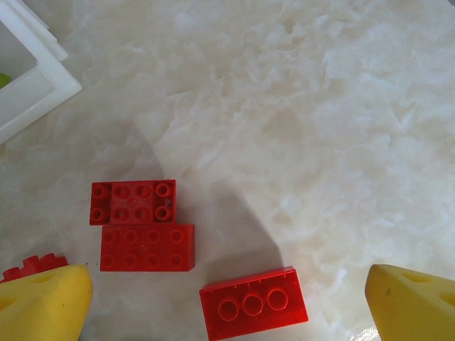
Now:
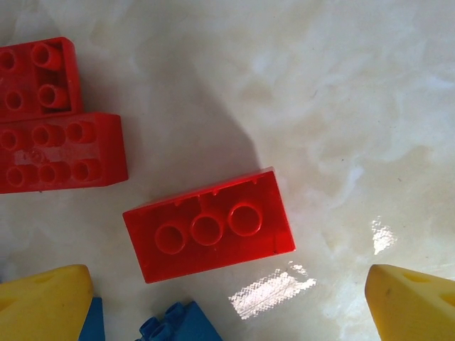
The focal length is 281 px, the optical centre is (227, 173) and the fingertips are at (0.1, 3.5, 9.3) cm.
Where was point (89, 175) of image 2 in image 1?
[180, 263]
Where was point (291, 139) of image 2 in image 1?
[303, 249]
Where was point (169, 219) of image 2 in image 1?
[228, 296]
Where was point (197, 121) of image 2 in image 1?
[245, 233]
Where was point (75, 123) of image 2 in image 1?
[176, 230]
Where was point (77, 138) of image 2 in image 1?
[177, 240]
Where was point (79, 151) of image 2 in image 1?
[176, 248]
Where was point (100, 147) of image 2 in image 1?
[190, 246]
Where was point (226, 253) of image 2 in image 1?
[263, 321]
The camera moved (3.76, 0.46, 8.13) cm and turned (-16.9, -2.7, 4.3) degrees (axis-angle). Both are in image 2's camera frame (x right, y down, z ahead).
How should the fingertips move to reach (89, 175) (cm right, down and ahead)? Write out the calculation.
Match in image 1: (180, 263)
Lens distortion: small
Without the rotation = (180, 263) rotated by (16.9, 2.7, -4.3) degrees = (199, 180)
Parallax in x = 199 - 89 = 110 px
Pixels from centre = 199 - 227 = -28 px
Depth = (focal length × move right - pixels from centre × move ahead) / parallax = (281 × 3.76 - (-28) × 8.13) / 110 = (1056.56 - (-227.64)) / 110 = 1284.2 / 110 = 11.7 cm
Right of the camera = (x - centre x) × depth / focal length = (89 - 227) × 11.7 / 281 = -5.7 cm
Down from the camera = (y - centre y) × depth / focal length = (175 - 173) × 11.7 / 281 = 0.1 cm
From the fingertips = (right, down, depth) - fingertips = (-5.7, 0.1, 11.7) - (0.1, 3.5, 9.3) = (-5.8, -3.4, 2.4) cm
Is that point where the fingertips would close? no
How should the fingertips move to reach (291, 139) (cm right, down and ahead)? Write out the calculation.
Match in image 1: (303, 249)
Lens distortion: small
Without the rotation = (303, 249) rotated by (16.9, 2.7, -4.3) degrees = (317, 159)
Parallax in x = 317 - 291 = 26 px
Pixels from centre = 317 - 227 = 90 px
Depth = (focal length × move right - pixels from centre × move ahead) / parallax = (281 × 3.76 - 90 × 8.13) / 26 = (1056.56 - 731.7) / 26 = 324.86 / 26 = 12.5 cm
Right of the camera = (x - centre x) × depth / focal length = (291 - 227) × 12.5 / 281 = 2.8 cm
Down from the camera = (y - centre y) × depth / focal length = (139 - 173) × 12.5 / 281 = -1.5 cm
From the fingertips = (right, down, depth) - fingertips = (2.8, -1.5, 12.5) - (0.1, 3.5, 9.3) = (2.7, -5.0, 3.2) cm
Is that point where the fingertips would close? no
